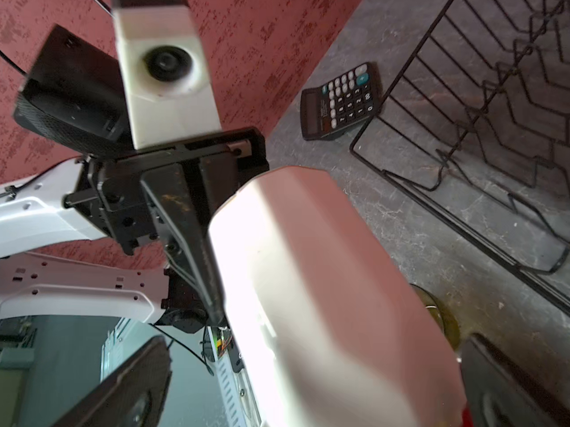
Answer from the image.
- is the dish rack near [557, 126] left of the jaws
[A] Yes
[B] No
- B
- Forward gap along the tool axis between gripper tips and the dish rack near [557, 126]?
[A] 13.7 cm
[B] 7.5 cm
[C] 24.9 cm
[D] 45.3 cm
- C
